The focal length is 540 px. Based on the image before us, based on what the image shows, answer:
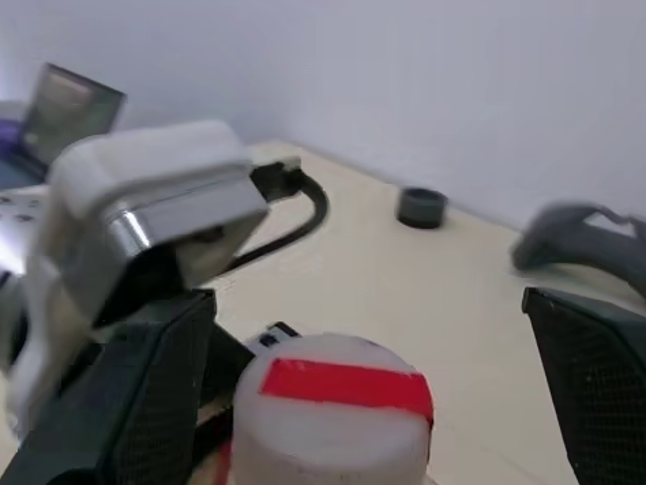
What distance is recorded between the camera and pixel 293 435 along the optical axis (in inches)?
3.80

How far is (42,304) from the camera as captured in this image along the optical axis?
5.23 inches

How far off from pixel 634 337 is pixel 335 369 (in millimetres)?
55

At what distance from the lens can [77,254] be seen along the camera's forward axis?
0.395 feet

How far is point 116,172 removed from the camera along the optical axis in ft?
0.362

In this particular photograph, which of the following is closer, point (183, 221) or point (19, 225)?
point (183, 221)

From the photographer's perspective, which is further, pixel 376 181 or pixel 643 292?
pixel 376 181

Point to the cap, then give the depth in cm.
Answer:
(331, 454), 9.3 cm

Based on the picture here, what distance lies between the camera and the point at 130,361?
70mm

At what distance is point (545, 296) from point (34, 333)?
12.8 cm

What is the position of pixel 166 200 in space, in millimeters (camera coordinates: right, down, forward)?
(-34, -9, 116)

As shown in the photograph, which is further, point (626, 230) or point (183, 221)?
point (626, 230)

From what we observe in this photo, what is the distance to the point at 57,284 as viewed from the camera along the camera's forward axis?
0.128 metres

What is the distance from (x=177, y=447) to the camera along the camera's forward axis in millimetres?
79

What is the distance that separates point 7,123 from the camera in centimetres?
107.4

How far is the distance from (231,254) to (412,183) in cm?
74.1

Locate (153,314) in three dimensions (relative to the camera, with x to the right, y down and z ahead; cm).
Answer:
(-2.7, 1.1, 8.5)
